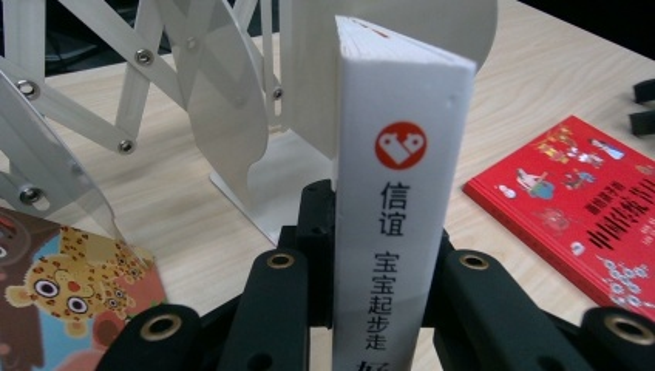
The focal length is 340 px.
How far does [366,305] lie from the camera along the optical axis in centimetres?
6.8

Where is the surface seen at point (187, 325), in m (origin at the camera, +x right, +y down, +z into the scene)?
(-0.025, 0.024, 0.059)

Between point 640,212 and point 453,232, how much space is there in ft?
0.503

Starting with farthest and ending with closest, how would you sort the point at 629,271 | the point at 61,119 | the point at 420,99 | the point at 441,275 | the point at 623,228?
the point at 623,228
the point at 629,271
the point at 61,119
the point at 441,275
the point at 420,99

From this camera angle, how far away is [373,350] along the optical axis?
75mm

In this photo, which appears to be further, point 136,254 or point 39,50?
point 136,254

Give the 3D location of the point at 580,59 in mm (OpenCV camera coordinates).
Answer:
(344, -172, 453)

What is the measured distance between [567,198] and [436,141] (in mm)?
274

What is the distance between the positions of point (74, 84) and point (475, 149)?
0.388m

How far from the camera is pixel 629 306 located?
0.207 meters

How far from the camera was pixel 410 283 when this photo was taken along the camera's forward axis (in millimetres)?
65

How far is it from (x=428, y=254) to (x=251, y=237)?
182mm

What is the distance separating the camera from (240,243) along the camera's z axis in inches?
8.79

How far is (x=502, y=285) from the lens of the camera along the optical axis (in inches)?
2.54

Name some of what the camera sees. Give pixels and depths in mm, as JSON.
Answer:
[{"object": "rack", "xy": [192, 99], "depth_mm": 189}]

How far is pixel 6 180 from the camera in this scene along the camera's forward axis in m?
0.165

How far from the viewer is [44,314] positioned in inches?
4.95

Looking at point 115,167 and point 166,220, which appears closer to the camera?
point 166,220
